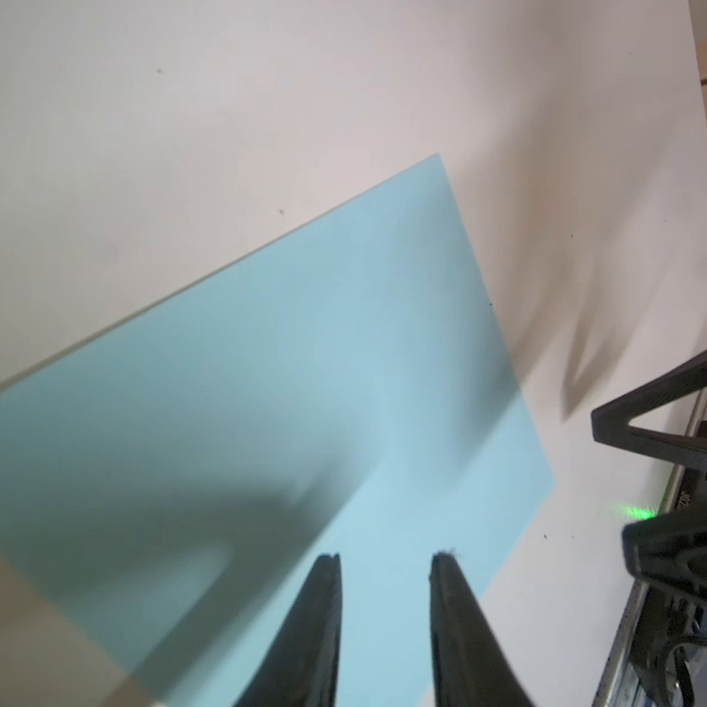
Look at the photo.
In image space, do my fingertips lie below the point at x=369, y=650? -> No
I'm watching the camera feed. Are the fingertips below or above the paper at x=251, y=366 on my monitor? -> Below
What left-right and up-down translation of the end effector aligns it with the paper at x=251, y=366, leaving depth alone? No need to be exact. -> Left by 33mm, up by 40mm
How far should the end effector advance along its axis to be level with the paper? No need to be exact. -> 23mm
